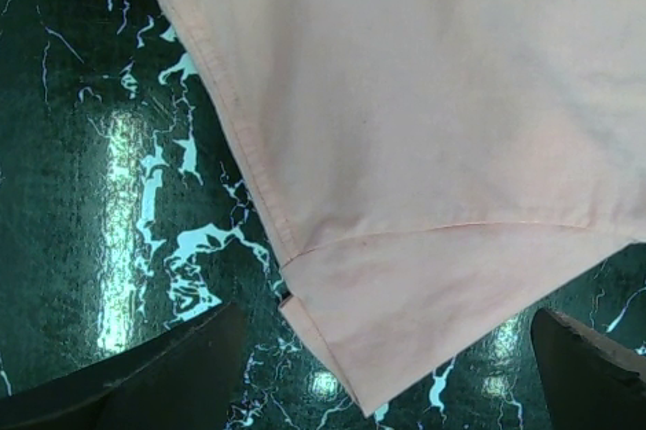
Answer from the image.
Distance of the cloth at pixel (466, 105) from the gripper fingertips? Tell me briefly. Measured from the fingertips, the cloth is 0.156 m away.
